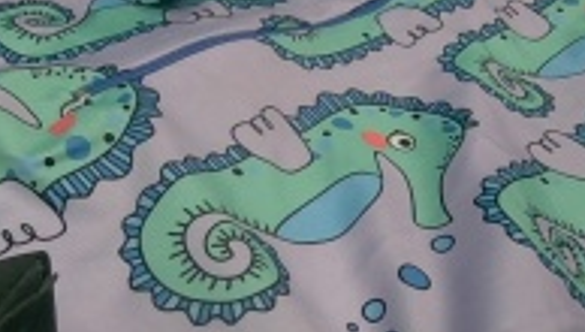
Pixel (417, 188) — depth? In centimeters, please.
It's roughly 18.9 cm from the lens.

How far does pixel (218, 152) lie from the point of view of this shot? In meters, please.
Somewhere near 0.179 m.

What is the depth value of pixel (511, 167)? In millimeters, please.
Maybe 190 mm.

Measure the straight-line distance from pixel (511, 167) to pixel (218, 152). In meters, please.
roughly 0.083 m

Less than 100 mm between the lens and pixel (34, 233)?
No

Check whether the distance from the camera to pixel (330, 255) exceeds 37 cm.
No

